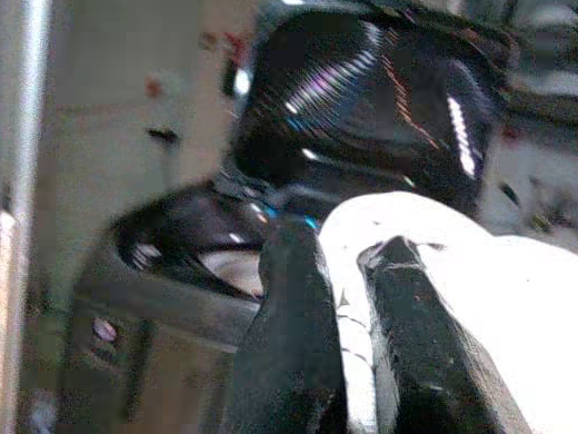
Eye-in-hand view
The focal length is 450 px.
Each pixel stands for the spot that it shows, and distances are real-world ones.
Can you estimate how far the spot at <181, 314> is from the spot at <6, 184>?

~20.5cm

Can you estimate how far the spot at <370, 46> is from the spot at <407, 16>?

~7.2cm

Can you estimate how far the spot at <404, 287> is from the spot at <451, 180>?

~72.9cm

The spot at <6, 184> nearer to the lens than the spot at <407, 16>?

Yep

How far does the camera sit from the spot at <404, 287>?

~7.0cm

The spot at <181, 314> — depth?

~44.0cm

